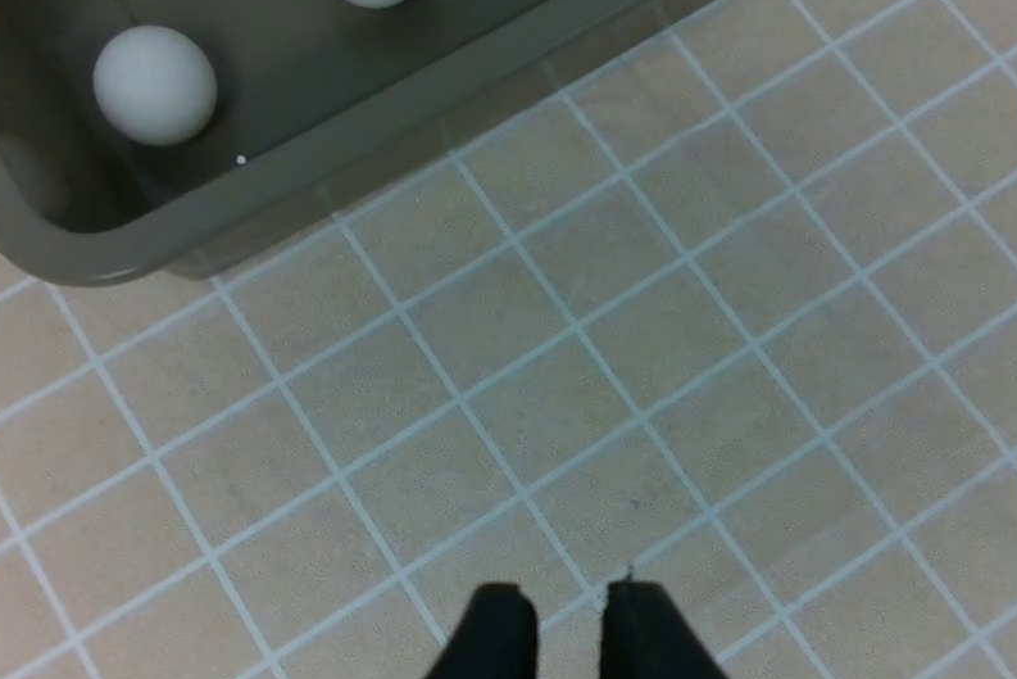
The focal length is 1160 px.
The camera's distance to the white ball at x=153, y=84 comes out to 389 mm.
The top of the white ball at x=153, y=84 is 39 mm above the table.
